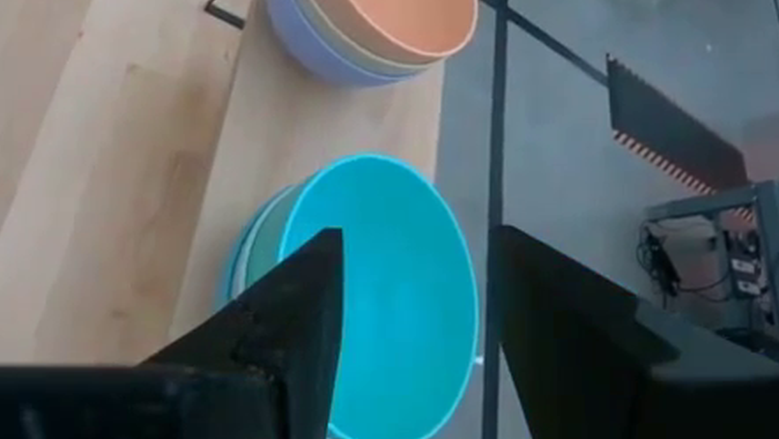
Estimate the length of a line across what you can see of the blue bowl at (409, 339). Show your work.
Real span ~ 14.8 cm
Edges: (312, 176), (444, 424)
Span in the image = sqrt((444 - 312)**2 + (424 - 176)**2) = 281 px
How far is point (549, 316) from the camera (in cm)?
7.8
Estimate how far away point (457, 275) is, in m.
0.364
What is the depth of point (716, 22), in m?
3.882
